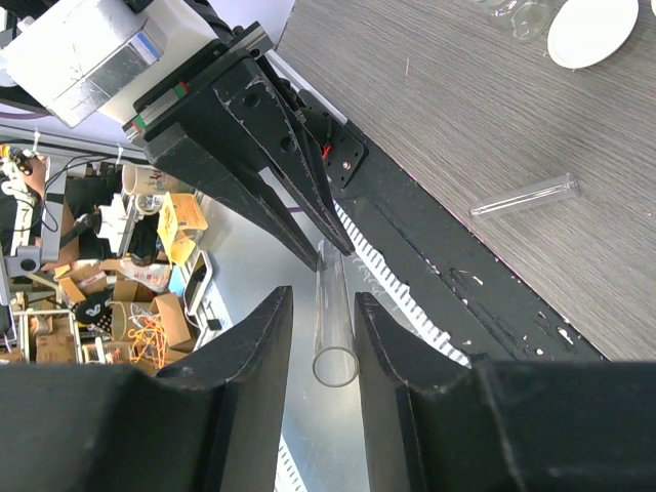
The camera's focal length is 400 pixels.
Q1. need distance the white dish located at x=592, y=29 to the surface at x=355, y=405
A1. 48.6 cm

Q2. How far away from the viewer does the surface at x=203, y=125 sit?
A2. 18.7 cm

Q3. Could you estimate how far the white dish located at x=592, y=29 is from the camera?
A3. 33.3 cm

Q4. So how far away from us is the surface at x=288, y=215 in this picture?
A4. 23.6 cm

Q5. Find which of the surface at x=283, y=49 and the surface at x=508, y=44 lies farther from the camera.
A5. the surface at x=283, y=49

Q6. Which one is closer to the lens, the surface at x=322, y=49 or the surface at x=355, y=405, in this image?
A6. the surface at x=355, y=405

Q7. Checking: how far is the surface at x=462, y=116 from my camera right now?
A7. 43.9 cm

